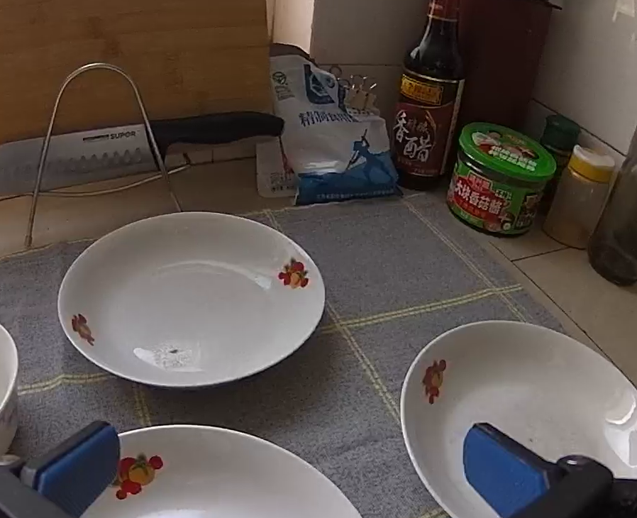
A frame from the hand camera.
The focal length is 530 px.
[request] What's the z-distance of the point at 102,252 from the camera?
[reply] Around 37.6 cm
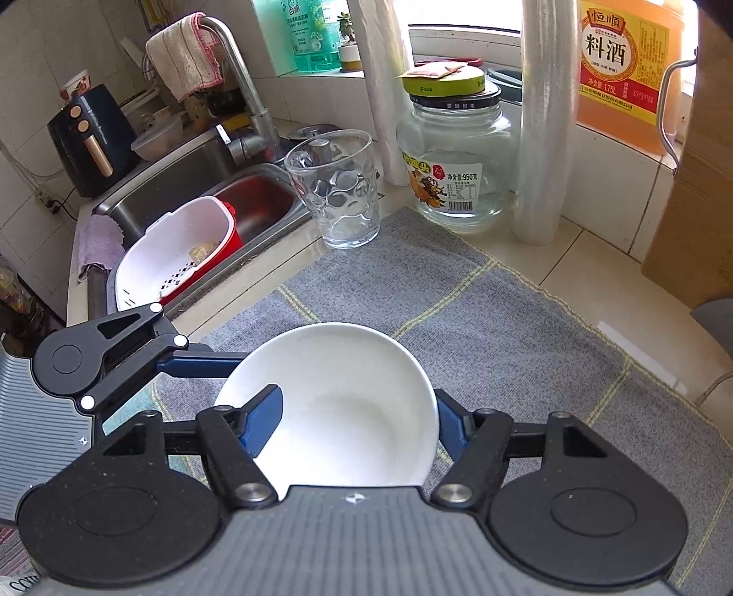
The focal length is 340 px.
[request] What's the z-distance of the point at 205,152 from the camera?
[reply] Around 75.3 cm
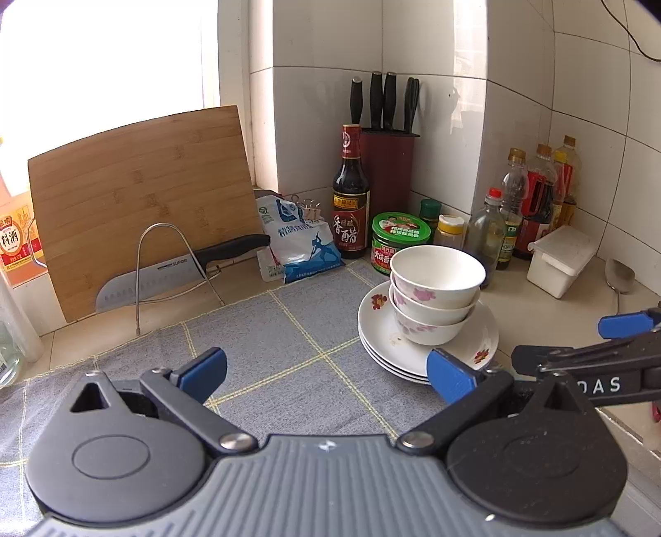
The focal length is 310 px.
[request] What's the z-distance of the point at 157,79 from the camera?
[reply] Around 45.8 cm
